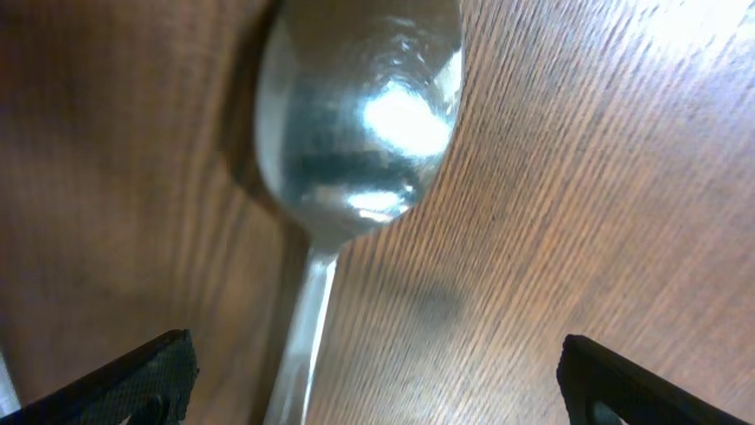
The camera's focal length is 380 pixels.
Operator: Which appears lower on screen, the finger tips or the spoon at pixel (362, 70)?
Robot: The finger tips
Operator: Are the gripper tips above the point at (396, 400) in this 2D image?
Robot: Yes
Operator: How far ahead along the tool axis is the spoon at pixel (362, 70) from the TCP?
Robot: Roughly 1.2 centimeters
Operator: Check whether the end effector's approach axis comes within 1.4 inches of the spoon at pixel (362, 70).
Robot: No
